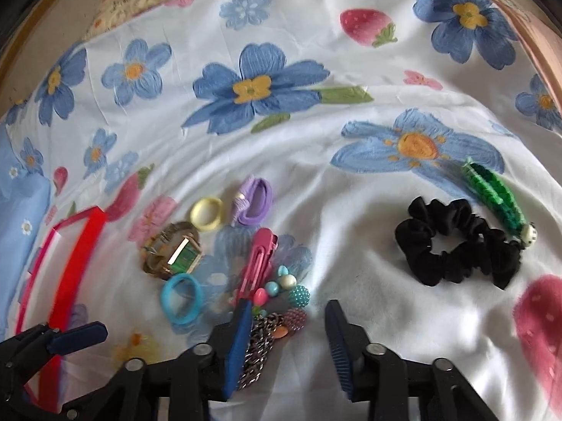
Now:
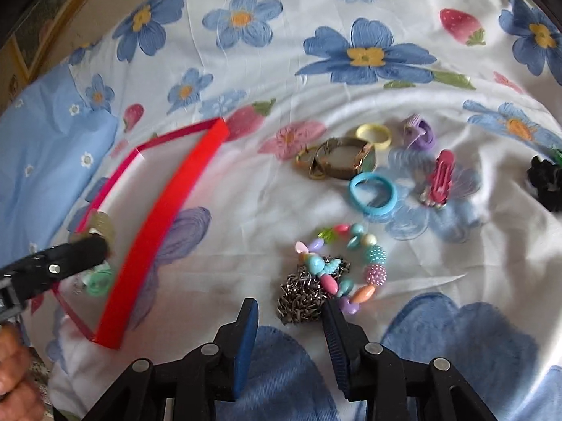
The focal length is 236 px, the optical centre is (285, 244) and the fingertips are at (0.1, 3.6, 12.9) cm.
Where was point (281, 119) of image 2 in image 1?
[153, 191]
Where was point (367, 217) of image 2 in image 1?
[173, 327]
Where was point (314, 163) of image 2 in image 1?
[145, 261]
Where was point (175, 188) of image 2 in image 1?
[67, 281]
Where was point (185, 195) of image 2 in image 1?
[76, 288]
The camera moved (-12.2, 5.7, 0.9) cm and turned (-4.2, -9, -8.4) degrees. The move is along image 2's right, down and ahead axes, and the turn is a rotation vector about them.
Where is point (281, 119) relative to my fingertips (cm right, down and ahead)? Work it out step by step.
In image 1: (153, 191)
Lens distortion: too large to triangulate
Depth by eye ≈ 29.5 cm
Right of the camera ≈ -0.6 cm
Down from the camera ≈ -17.5 cm
Offset = (right, down, depth) - fingertips = (-0.6, -17.5, 29.5) - (0.1, 3.6, 12.9) = (-0.7, -21.1, 16.6) cm
If I closed now, would that point be between the fingertips? no
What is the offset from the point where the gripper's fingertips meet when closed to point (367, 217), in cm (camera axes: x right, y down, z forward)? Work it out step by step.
In image 1: (173, 327)
Lens distortion: too large to triangulate
Depth by eye ≈ 15.9 cm
Right of the camera ≈ 5.7 cm
Down from the camera ≈ -1.9 cm
Offset = (right, down, depth) - fingertips = (5.7, -1.9, 15.9) - (0.1, 3.6, 12.9) = (5.6, -5.5, 3.0) cm
If I closed now, would that point be between the fingertips? no
